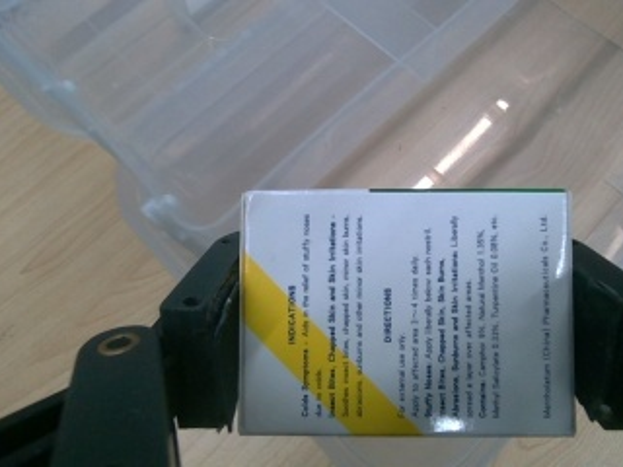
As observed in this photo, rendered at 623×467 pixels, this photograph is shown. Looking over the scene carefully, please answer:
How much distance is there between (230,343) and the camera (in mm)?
79

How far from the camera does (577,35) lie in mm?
289

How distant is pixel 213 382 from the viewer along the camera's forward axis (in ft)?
0.241

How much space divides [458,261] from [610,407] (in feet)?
0.118

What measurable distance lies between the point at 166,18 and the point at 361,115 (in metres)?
0.175

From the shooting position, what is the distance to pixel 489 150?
27.3 cm

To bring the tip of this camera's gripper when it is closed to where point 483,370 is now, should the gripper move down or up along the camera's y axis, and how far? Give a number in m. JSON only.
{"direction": "down", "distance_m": 0.018}

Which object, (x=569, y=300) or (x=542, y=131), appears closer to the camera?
(x=569, y=300)

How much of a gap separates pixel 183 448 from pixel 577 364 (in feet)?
0.757

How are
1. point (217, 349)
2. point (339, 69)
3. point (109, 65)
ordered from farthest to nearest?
point (109, 65), point (339, 69), point (217, 349)

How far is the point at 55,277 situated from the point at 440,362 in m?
0.282

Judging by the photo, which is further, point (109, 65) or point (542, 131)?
point (109, 65)

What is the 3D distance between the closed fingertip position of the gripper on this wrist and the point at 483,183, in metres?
0.185

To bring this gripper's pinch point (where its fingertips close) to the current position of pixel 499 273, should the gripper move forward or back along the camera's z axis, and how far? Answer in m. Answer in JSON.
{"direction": "back", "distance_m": 0.034}

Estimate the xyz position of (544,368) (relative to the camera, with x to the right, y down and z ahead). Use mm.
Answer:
(44, 26, 76)

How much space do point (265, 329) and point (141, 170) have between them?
0.251 meters

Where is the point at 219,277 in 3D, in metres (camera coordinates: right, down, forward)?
(-0.017, 0.008, 0.081)

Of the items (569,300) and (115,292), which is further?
(115,292)

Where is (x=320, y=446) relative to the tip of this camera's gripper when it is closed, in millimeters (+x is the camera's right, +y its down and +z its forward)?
(-14, 112, 124)

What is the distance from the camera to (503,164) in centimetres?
26.9

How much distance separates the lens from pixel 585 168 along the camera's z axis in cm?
26.1

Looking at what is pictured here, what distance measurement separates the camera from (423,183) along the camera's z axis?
0.892 feet

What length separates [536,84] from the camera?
282mm

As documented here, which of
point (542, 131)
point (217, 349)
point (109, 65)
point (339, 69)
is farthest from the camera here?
point (109, 65)

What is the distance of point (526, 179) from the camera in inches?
10.38

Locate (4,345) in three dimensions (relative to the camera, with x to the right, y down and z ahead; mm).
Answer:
(-189, 70, 278)

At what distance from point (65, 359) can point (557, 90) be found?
36.6 cm
